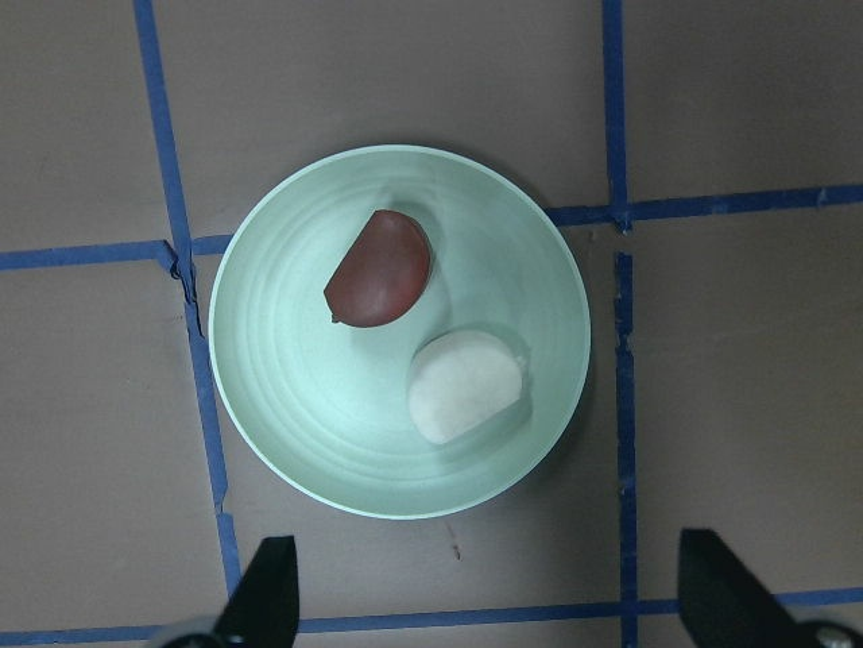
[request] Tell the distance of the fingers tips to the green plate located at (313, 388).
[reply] approximately 211mm
